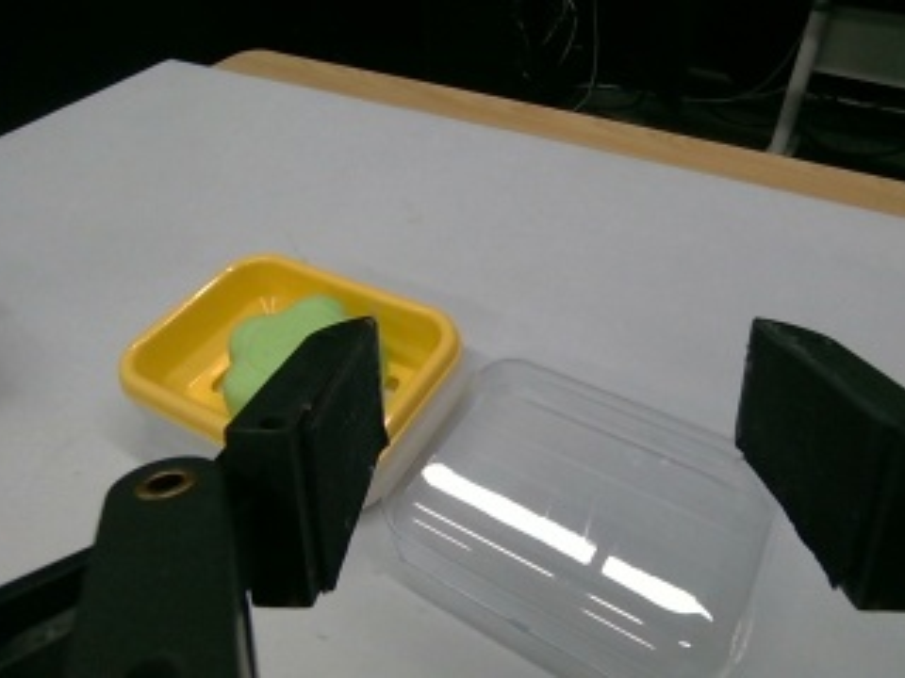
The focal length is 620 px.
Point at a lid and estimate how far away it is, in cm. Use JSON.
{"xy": [589, 532], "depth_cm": 23.0}
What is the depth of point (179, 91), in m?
0.521
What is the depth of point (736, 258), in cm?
33.6
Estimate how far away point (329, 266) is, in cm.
34.8
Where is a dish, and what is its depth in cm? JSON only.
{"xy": [190, 354], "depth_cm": 28.0}
